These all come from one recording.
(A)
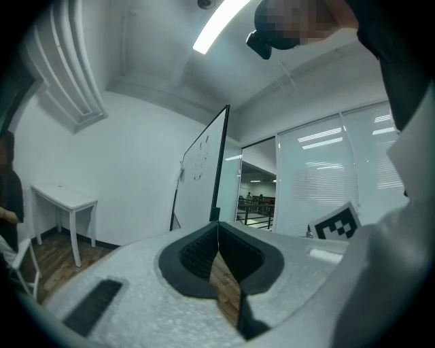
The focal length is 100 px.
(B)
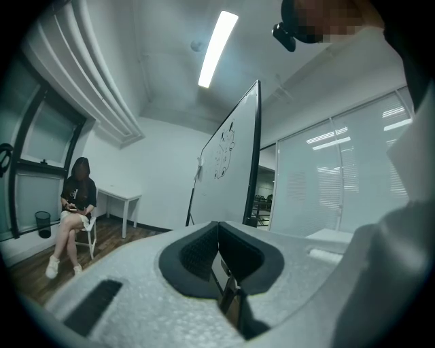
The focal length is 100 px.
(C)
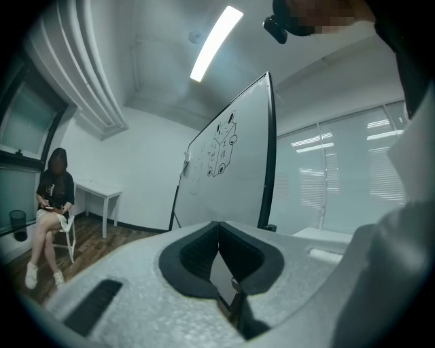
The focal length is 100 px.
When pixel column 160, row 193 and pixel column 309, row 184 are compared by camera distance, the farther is pixel column 160, row 193.
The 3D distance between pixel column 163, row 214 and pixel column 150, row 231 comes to 0.51 meters.
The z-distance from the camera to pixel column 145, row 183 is 1.88 meters.
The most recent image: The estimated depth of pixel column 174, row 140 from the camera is 2.21 meters.
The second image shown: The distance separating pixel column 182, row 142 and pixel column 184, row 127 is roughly 0.40 meters.
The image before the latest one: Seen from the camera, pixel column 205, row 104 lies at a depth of 2.68 meters.
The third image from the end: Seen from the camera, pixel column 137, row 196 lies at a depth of 1.31 meters.
